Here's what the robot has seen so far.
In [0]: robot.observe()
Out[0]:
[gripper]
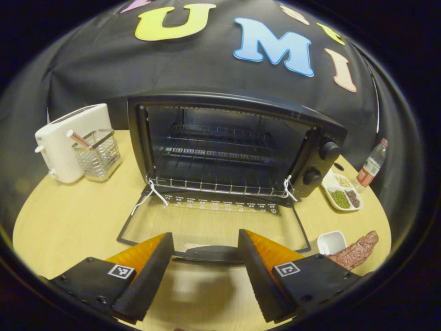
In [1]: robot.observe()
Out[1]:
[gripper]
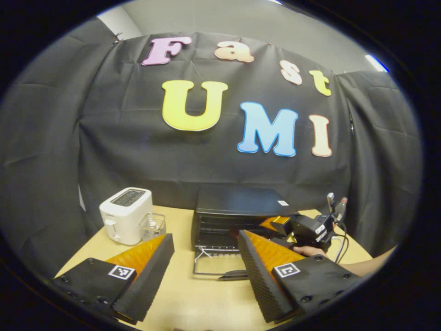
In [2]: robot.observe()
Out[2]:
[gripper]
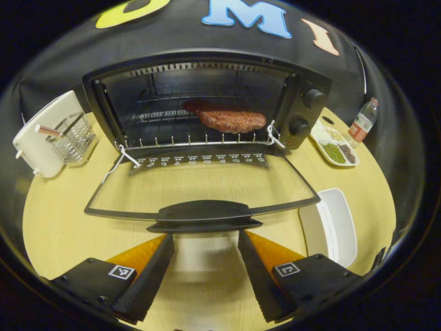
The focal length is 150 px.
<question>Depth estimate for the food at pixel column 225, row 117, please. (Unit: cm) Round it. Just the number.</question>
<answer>18</answer>
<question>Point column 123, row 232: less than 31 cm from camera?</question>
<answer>Yes</answer>
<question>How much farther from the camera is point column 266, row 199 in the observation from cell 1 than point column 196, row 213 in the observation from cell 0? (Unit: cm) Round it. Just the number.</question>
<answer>28</answer>
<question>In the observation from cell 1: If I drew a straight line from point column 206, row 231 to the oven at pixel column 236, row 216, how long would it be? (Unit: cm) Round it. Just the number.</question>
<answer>20</answer>
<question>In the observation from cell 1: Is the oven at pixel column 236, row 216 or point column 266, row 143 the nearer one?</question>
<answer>oven at pixel column 236, row 216</answer>
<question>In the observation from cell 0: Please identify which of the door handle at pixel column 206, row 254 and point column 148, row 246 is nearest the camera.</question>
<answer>point column 148, row 246</answer>
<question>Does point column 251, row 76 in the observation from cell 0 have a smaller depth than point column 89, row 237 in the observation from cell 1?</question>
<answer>Yes</answer>
